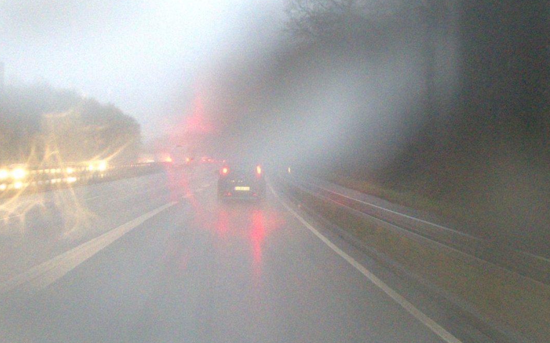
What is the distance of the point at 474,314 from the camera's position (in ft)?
27.3

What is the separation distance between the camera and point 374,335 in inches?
286

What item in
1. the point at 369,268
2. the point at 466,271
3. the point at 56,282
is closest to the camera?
the point at 56,282

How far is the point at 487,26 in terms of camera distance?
22.0m

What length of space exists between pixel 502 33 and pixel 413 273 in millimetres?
11012

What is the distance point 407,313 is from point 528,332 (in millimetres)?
1376

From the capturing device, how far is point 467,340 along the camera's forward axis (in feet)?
24.1

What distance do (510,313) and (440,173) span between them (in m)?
26.1

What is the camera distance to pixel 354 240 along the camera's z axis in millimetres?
15793

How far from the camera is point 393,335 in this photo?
7353mm

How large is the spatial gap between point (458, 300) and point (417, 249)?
4.32 metres

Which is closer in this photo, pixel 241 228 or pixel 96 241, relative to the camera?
pixel 96 241

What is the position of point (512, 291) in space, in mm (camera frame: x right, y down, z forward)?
(2528, 1223, 9035)

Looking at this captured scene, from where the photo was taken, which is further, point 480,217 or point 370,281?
point 480,217

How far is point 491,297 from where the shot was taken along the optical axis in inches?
348

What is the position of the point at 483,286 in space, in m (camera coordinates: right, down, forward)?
(2.32, 1.22, 9.42)

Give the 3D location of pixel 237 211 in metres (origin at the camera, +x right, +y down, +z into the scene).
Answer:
(-1.24, 1.23, 27.24)

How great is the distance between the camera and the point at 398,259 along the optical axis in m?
12.4

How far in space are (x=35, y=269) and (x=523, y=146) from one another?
24.2 m

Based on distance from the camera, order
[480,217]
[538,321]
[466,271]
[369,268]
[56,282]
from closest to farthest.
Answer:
[538,321] < [56,282] < [466,271] < [369,268] < [480,217]

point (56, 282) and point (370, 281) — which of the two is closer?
point (56, 282)

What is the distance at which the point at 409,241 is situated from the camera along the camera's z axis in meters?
14.5

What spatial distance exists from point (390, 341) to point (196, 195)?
20151mm
